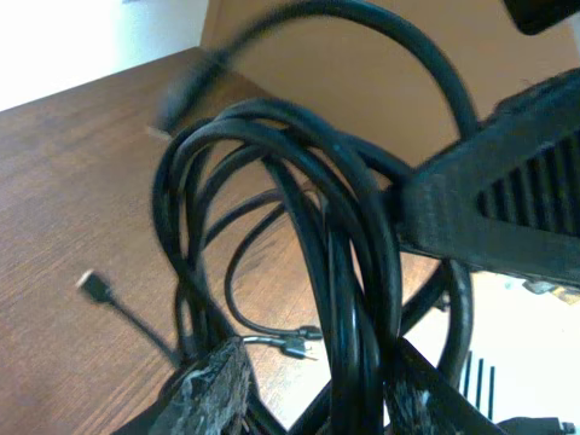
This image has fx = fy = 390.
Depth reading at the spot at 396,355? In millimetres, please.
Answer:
84
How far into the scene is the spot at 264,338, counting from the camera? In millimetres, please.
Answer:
487
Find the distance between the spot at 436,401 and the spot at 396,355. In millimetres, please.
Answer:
22
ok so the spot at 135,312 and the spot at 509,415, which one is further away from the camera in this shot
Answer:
spot at 509,415
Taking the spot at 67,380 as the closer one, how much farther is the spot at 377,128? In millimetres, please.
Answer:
434
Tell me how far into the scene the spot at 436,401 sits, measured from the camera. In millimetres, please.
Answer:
62
